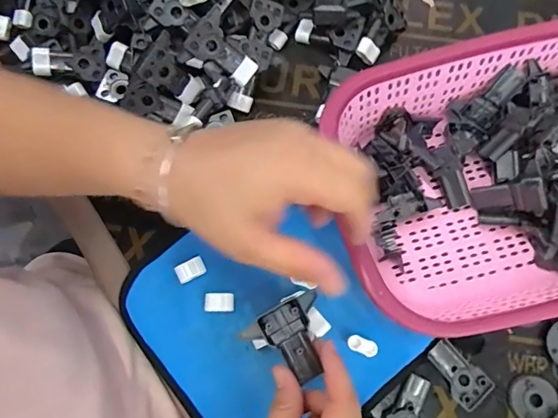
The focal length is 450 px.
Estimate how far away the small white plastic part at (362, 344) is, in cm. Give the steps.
Opposite edges: (347, 339), (377, 352)
Physical size: about 2.8 cm
Size in pixels = sqrt((377 - 347)^2 + (352 - 339)^2) = 33 px
Distance from the camera = focal length * physical size / size in pixels = 450 * 2.8 / 33 = 38.2 cm
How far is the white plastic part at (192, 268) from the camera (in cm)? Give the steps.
Opposite edges: (177, 276), (204, 263)
Physical size: about 2.7 cm
Size in pixels = sqrt((204 - 177)^2 + (276 - 263)^2) = 30 px
Distance from the camera = focal length * physical size / size in pixels = 450 * 2.7 / 30 = 40.5 cm
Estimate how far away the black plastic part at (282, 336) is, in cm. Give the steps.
Opposite edges: (300, 291), (300, 385)
Physical size: about 6.5 cm
Size in pixels = 385 - 291 = 94 px
Distance from the camera = focal length * physical size / size in pixels = 450 * 6.5 / 94 = 31.1 cm
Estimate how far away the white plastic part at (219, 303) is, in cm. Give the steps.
Opposite edges: (204, 302), (234, 302)
Physical size: about 2.7 cm
Size in pixels = 234 - 204 = 30 px
Distance from the camera = focal length * physical size / size in pixels = 450 * 2.7 / 30 = 40.5 cm
